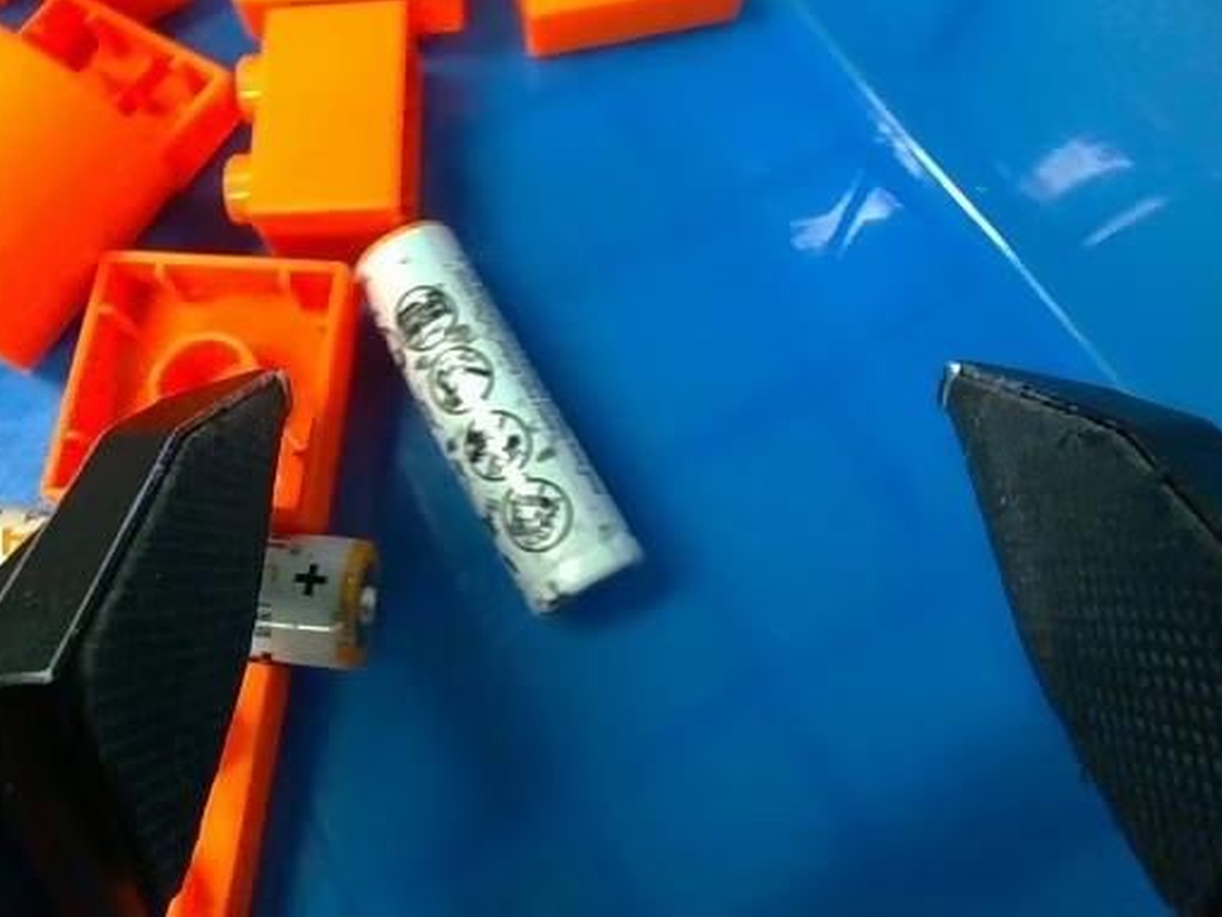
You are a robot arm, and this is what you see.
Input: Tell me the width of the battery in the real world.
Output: 1.5 centimeters
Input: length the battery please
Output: 5.0 centimeters
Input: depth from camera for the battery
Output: 11.4 centimeters
